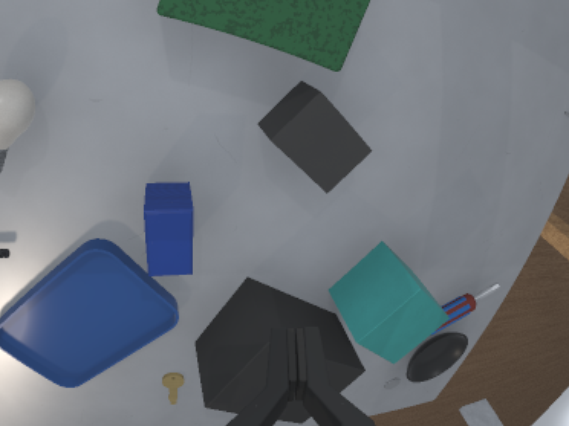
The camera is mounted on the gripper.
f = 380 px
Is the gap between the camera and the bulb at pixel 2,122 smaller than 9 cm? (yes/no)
No
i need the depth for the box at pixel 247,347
It's about 23.2 cm away.
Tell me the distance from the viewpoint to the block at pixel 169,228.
19.3 cm from the camera.
